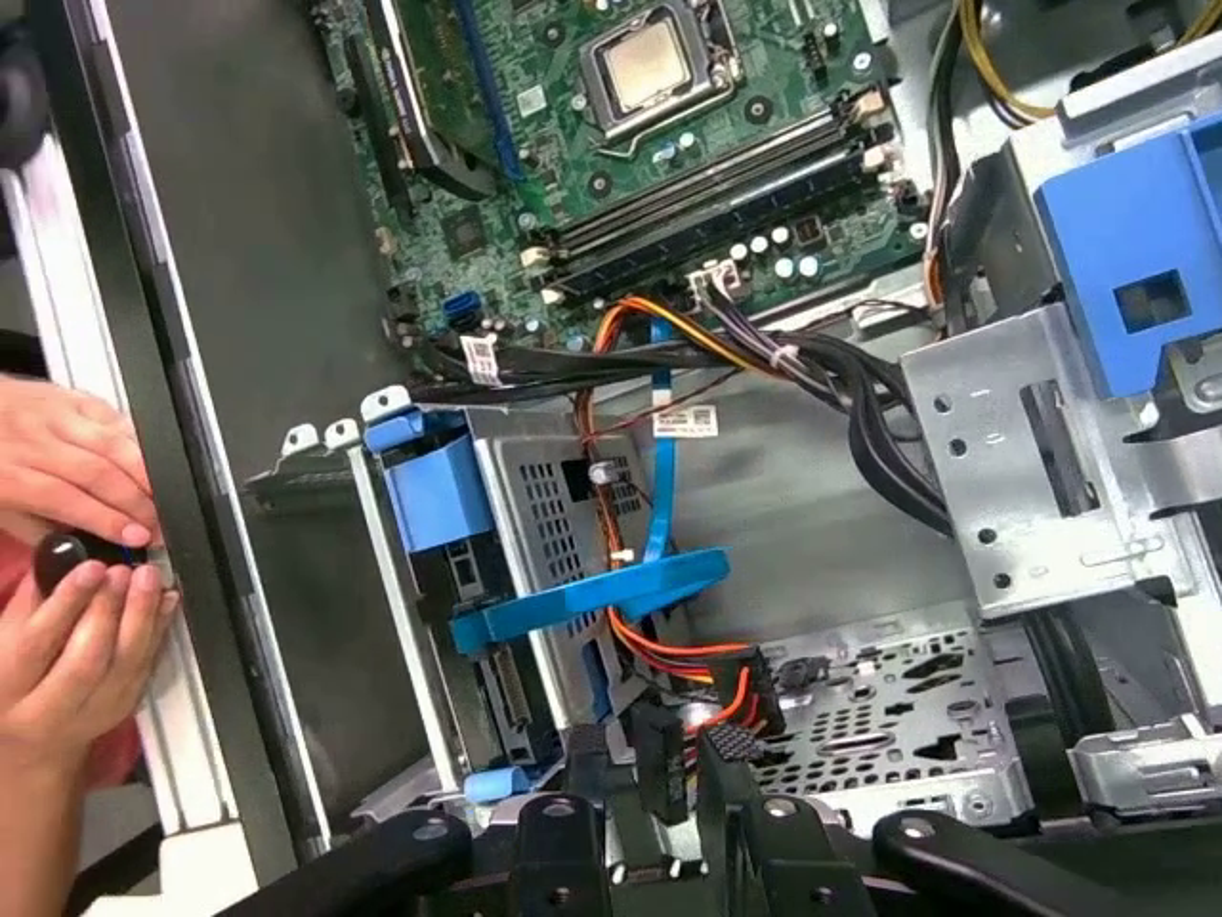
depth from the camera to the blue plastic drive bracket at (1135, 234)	143 millimetres.
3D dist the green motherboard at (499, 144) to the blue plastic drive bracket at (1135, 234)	272 millimetres.
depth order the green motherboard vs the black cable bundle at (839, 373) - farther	The green motherboard.
